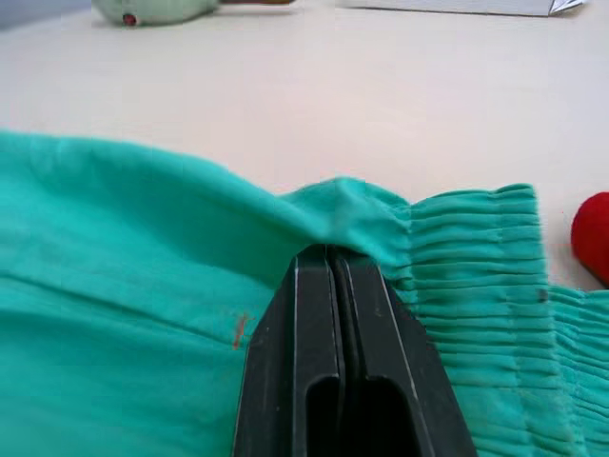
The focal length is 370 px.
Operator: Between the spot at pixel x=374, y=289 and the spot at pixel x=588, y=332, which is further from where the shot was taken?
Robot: The spot at pixel x=588, y=332
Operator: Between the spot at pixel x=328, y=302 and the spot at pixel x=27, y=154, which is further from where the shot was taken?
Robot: The spot at pixel x=27, y=154
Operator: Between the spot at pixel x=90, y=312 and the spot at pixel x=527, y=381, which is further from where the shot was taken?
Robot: The spot at pixel x=90, y=312
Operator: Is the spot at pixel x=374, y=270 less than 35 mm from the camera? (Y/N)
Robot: N
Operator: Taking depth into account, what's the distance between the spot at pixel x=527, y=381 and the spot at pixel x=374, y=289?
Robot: 40 mm
